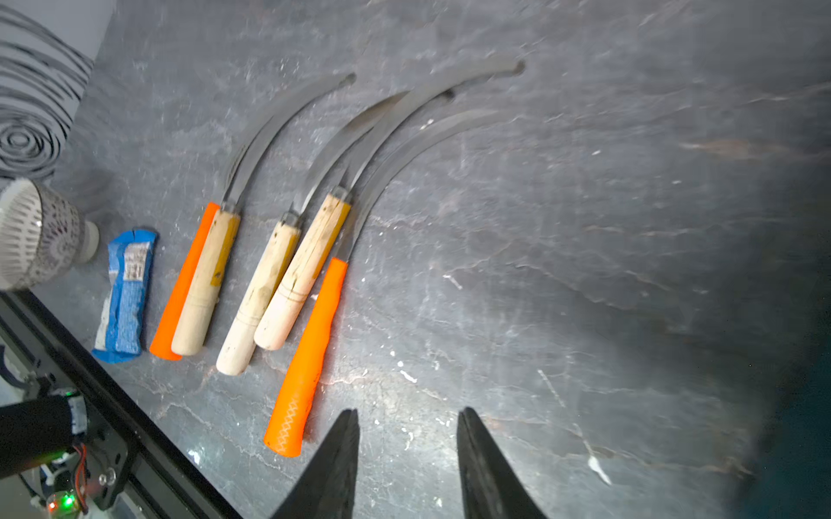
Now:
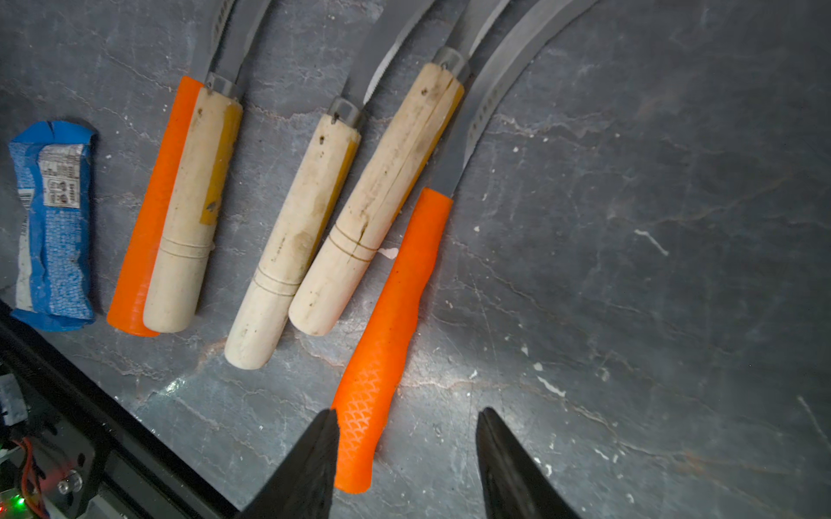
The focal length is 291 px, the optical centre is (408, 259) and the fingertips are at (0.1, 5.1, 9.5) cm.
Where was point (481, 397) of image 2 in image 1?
[370, 387]
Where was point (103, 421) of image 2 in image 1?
[135, 429]
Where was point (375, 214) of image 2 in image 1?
[300, 274]
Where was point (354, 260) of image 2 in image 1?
[289, 301]
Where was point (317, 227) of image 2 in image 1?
[273, 283]
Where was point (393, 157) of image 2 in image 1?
[309, 242]
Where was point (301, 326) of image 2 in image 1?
[259, 343]
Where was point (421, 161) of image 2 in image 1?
[326, 243]
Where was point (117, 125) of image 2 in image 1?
[170, 229]
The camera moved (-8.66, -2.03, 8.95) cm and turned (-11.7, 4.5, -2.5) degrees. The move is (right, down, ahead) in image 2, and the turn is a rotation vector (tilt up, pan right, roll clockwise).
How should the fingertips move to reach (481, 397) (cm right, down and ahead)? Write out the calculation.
Same point in image 1: (370, 387)
Lens distortion: small
Without the rotation = (370, 387) rotated by (11.7, -4.5, 2.5) degrees = (346, 320)
Shift in x = 346 - 481 = -135 px
Pixels from centre = 346 - 408 = -62 px
Depth = (focal length * move right - pixels from centre * move ahead) / shift = (291 * (-8.66) - (-62) * 8.95) / (-135) = (-2520.06 - (-554.9)) / (-135) = -1965.16 / (-135) = 14.6 cm
Right of the camera ~ 3.7 cm
Down from the camera ~ 6.4 cm
From the fingertips = (right, down, depth) - fingertips = (3.7, 6.4, 14.6) - (0.1, 5.1, 9.5) = (3.6, 1.3, 5.1) cm
Between the fingers? no
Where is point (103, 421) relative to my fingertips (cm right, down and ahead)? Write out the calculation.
Same point in image 1: (135, 429)
Lens distortion: small
Without the rotation = (135, 429) rotated by (11.7, -4.5, 2.5) degrees = (111, 355)
Shift in y = 355 - 421 = -66 px
Pixels from centre = 355 - 259 = 96 px
Depth = (focal length * move down - pixels from centre * move ahead) / shift = (291 * (-2.03) - 96 * 8.95) / (-66) = (-590.73 - 859.2) / (-66) = -1449.93 / (-66) = 22.0 cm
Right of the camera ~ -23.2 cm
Down from the camera ~ 11.5 cm
From the fingertips = (right, down, depth) - fingertips = (-23.2, 11.5, 22.0) - (0.1, 5.1, 9.5) = (-23.3, 6.4, 12.5) cm
Between the fingers? no
